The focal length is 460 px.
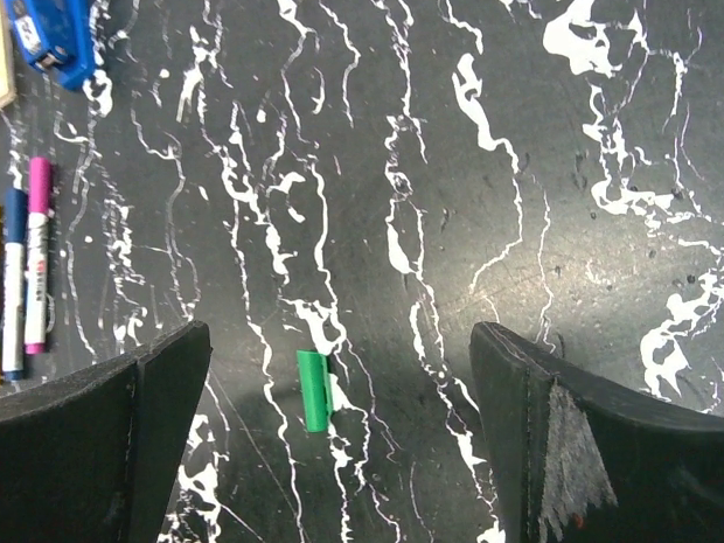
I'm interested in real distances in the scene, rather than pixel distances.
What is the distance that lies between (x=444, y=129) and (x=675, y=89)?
101mm

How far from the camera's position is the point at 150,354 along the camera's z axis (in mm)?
108

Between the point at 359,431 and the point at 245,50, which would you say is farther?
the point at 245,50

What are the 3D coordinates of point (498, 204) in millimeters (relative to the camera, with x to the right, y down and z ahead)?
(65, -32, 219)

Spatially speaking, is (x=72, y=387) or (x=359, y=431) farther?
(x=359, y=431)

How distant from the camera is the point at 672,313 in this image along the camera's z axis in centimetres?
18.7

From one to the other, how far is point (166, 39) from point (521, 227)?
0.269 meters

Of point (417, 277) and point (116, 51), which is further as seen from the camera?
point (116, 51)

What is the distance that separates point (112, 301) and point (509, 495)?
283 mm

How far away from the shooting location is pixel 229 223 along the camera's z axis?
0.276 m

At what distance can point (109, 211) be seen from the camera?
1.035 ft

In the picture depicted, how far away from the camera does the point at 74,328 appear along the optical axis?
1.035 feet

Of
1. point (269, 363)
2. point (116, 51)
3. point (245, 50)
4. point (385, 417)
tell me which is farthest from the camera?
point (116, 51)

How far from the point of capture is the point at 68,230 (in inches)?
12.93

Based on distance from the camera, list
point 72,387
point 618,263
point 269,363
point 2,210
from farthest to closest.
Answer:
1. point 2,210
2. point 269,363
3. point 618,263
4. point 72,387

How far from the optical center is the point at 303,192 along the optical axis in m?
0.260

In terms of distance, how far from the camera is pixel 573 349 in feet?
0.655

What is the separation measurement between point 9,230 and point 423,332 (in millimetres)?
318

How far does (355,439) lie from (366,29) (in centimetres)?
22.2

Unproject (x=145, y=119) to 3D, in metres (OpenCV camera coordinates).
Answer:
(-0.147, -0.103, 0.313)

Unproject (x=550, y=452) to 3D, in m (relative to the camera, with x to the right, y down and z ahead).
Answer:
(0.037, 0.035, 0.088)

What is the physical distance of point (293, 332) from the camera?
0.252 m

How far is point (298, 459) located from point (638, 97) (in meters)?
0.239
